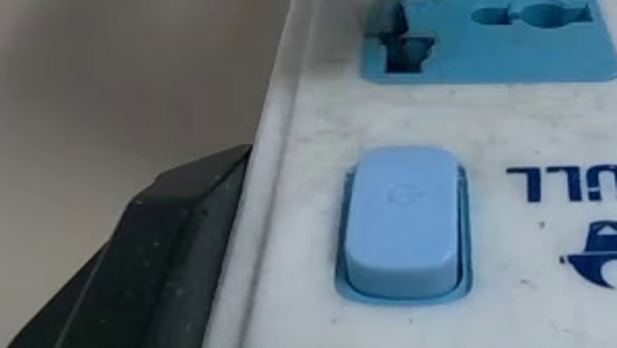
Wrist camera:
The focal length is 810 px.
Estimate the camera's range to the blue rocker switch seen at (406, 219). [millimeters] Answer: 78 mm
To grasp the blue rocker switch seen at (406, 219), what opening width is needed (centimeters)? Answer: 1.2 cm
